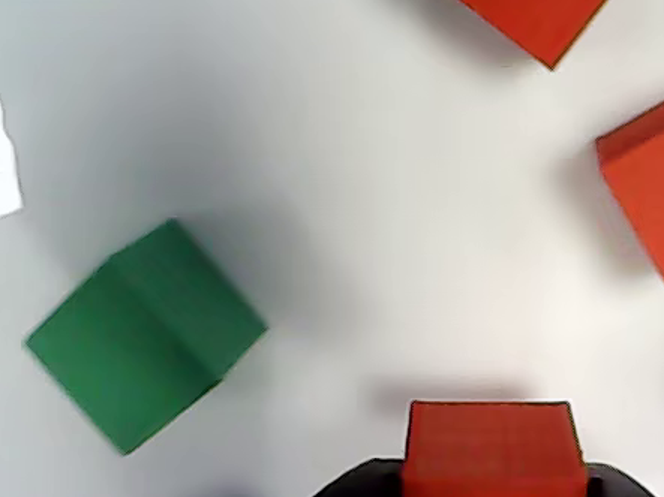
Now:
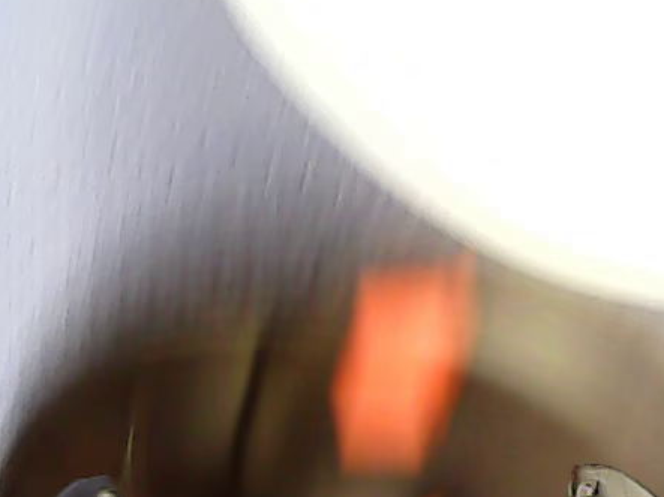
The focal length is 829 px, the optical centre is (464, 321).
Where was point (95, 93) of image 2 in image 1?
out of view
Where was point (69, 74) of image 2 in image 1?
out of view
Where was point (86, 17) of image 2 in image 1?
out of view
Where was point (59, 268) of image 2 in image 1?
out of view
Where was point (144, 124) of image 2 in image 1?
out of view
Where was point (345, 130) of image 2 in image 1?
out of view
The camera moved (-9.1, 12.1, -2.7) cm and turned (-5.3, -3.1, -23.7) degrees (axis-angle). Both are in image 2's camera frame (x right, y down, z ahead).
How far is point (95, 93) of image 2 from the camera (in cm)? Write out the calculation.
Same point in image 1: out of view, so can't triangulate
Depth by eye ≈ 19.4 cm
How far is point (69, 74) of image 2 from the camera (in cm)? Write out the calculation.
Same point in image 1: out of view, so can't triangulate
Depth by eye ≈ 19.3 cm
